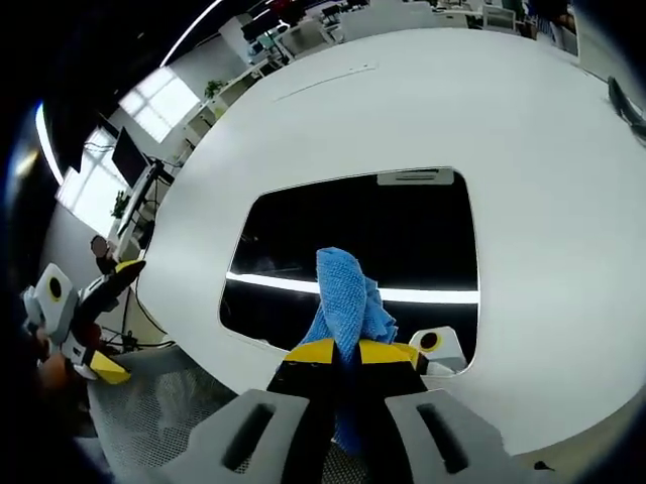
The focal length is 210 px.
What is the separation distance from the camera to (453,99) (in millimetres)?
204

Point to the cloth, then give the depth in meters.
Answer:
[346,291], 0.111 meters

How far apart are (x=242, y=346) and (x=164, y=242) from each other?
1.268 ft

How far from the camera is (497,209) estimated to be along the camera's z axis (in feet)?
0.425

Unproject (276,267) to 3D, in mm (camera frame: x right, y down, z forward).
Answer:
(-53, 21, 188)

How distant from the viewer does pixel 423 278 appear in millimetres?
130

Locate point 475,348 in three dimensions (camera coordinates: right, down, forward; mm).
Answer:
(88, 64, 98)

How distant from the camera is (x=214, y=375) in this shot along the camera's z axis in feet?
0.552

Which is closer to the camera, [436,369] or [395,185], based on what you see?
[436,369]

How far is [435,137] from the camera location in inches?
7.31

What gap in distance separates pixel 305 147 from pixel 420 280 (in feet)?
0.764

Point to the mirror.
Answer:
(403, 231)

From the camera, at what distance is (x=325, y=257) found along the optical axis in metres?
0.127

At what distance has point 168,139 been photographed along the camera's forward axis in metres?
3.287

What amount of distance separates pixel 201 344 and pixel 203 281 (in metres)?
0.083

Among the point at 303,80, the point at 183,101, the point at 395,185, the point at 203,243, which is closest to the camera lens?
the point at 395,185

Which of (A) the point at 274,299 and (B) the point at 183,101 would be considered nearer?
(A) the point at 274,299

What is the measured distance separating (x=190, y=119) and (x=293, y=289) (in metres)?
5.465

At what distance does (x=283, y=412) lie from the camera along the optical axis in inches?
1.88
